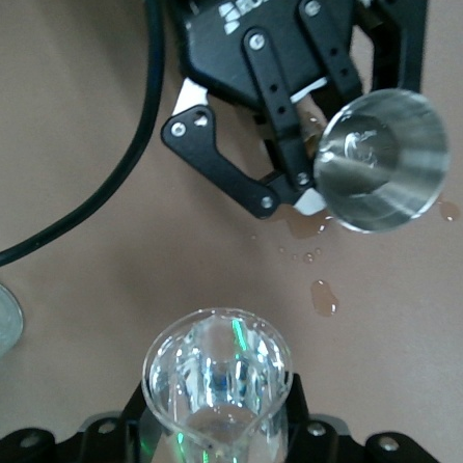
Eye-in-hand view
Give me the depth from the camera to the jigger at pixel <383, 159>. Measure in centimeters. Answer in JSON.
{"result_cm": 16.4}
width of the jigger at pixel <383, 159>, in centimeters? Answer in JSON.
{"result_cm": 5.0}
